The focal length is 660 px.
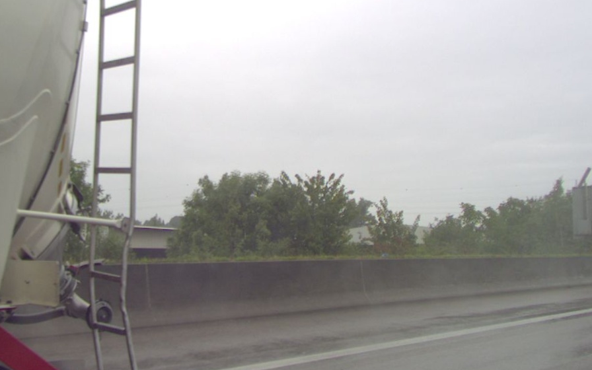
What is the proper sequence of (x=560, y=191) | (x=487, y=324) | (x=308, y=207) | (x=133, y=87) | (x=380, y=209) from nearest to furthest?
(x=133, y=87) → (x=487, y=324) → (x=308, y=207) → (x=380, y=209) → (x=560, y=191)

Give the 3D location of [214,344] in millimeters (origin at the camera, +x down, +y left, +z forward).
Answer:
(2204, 1158, 9278)

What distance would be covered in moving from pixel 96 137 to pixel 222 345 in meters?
6.61

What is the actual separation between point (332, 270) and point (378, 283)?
1.89 m

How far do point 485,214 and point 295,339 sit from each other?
145 ft

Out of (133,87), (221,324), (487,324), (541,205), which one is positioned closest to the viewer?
(133,87)

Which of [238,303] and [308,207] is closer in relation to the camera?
[238,303]

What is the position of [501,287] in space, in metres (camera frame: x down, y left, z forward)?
(3.14, -6.30, 22.15)

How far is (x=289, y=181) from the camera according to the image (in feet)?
92.7

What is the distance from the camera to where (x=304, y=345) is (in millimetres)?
9237

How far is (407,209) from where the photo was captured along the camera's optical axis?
33800 millimetres

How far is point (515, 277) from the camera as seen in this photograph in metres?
23.6

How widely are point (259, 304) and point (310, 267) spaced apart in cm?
200

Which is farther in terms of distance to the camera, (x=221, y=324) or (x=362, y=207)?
(x=362, y=207)

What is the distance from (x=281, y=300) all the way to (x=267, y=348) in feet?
16.9

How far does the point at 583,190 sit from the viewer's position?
33471 mm

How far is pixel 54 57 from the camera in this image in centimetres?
274

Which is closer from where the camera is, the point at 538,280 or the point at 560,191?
the point at 538,280

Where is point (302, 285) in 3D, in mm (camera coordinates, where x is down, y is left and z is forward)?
(2175, -128, 14969)

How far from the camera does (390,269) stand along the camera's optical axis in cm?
1780

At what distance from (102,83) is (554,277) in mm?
25419

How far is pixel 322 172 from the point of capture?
93.7ft

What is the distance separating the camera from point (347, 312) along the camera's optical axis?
14371 mm
